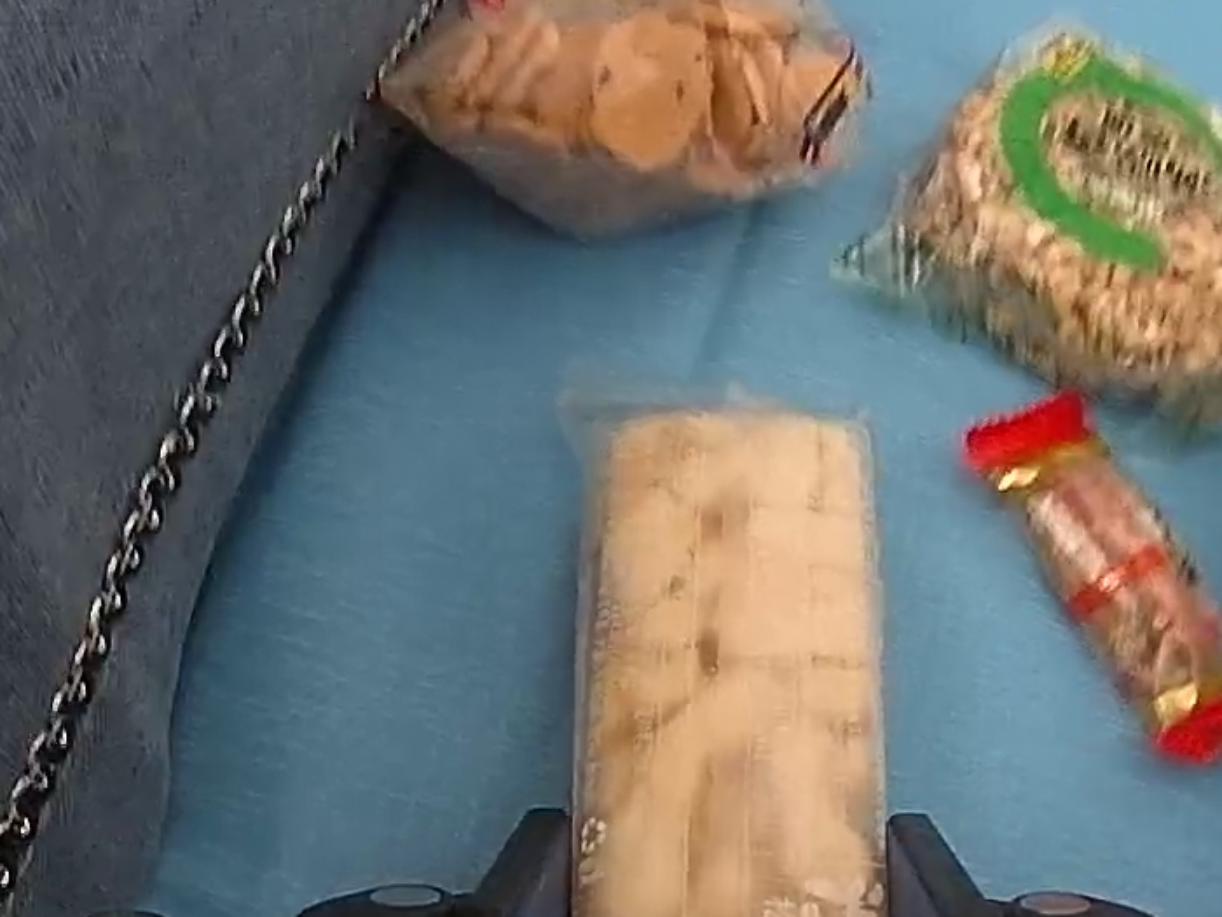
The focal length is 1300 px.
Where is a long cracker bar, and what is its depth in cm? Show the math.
Location: (723, 744)
Endpoints: (576, 802), (884, 802)
Apparent span = 884 - 576 = 308 px
Real span ≈ 3.6 cm
Depth = focal length * real span / apparent span = 1300 * 3.6 / 308 = 15.2 cm
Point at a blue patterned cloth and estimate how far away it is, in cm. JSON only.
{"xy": [463, 446], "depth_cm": 21.8}
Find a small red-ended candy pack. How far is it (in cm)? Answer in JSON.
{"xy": [1118, 586], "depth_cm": 21.6}
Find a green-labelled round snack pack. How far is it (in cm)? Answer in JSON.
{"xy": [1098, 217], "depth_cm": 23.9}
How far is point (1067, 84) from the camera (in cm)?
25.4
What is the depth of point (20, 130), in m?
0.100
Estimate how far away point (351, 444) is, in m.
0.215
